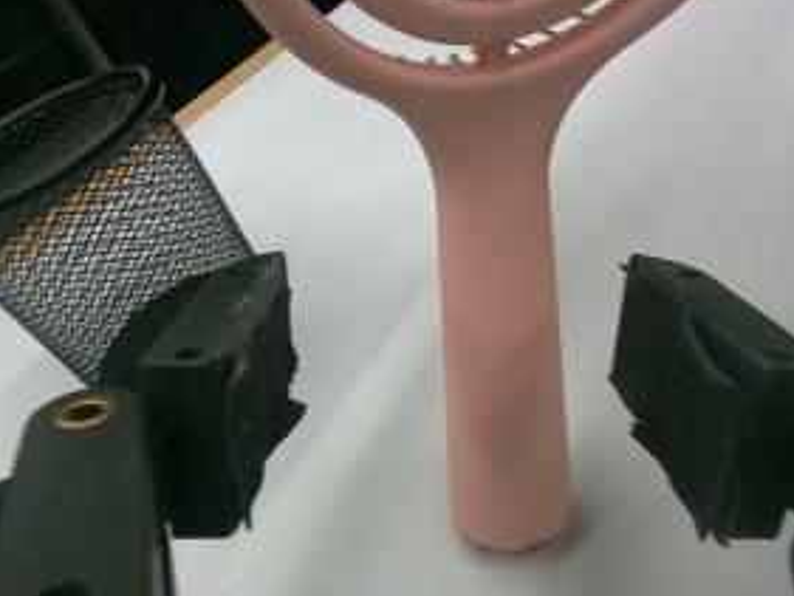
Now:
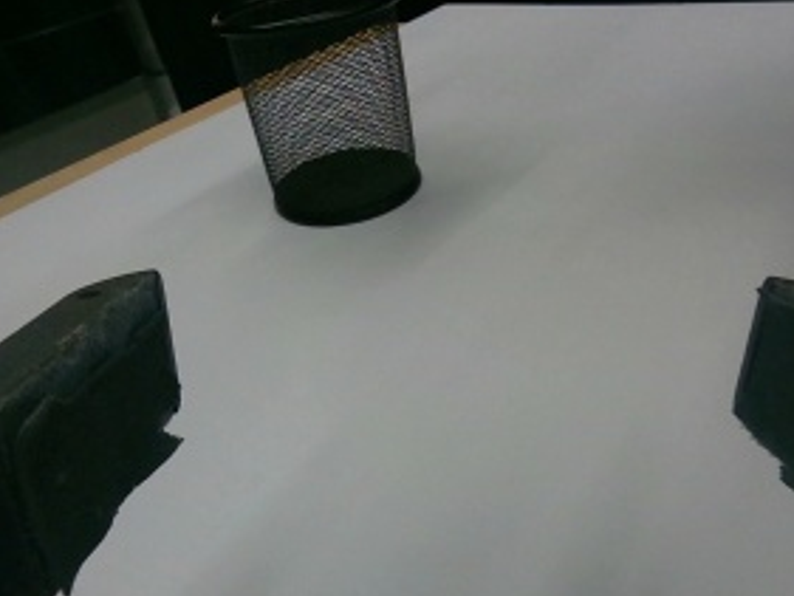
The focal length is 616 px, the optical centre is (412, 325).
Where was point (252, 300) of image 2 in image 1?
hidden
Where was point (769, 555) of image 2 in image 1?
out of view
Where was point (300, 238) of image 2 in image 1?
hidden
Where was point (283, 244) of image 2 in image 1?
hidden
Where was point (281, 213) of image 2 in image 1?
hidden
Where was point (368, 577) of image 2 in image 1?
out of view
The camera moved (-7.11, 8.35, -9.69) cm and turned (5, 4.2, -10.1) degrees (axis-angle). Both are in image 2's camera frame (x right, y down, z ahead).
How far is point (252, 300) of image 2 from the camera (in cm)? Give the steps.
In image 1: hidden, so can't triangulate
Depth by eye ≈ 27.5 cm
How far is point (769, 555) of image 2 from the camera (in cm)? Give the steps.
In image 1: out of view, so can't triangulate
Depth by eye ≈ 14.9 cm
